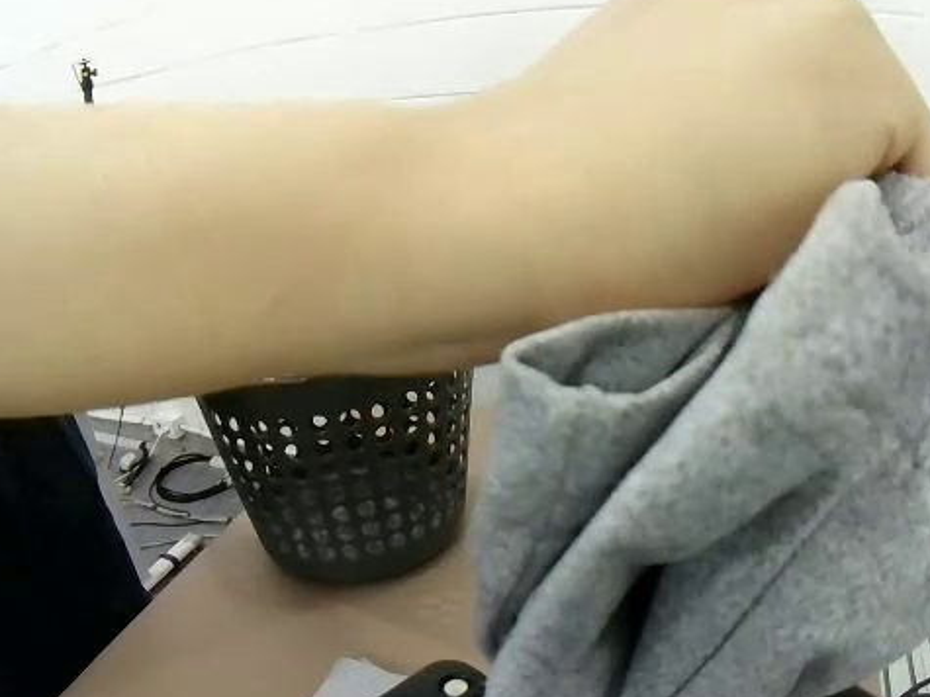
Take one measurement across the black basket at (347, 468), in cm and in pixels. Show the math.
True span: about 19.1 cm
Edge pixels: (235, 485), (464, 475)
Span in pixels = sqrt((464 - 235)^2 + (485 - 475)^2) = 229 px
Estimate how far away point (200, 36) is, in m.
1.767
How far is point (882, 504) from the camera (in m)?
0.069
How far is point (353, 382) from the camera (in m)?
0.478
